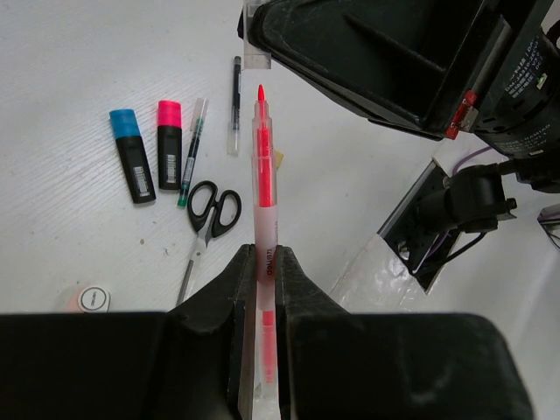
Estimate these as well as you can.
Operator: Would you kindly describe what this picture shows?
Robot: A robot gripper holds a reddish-pink pen upright above a white table with stationery on it, while part of another black robot arm or gripper is visible at the upper right.
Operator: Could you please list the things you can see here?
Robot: I can see black gripper fingers, a reddish-pink pen, a blue-capped marker, a pink-capped marker, two other pens, scissors, a small round-topped item, and black robotic equipment.
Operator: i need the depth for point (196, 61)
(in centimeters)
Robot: 44 cm
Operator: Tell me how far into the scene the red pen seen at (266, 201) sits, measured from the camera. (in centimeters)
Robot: 13 cm
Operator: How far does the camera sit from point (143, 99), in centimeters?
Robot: 40 cm
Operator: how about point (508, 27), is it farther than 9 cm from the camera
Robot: yes
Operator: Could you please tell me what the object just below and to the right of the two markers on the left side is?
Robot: It is a pair of scissors with black handles.
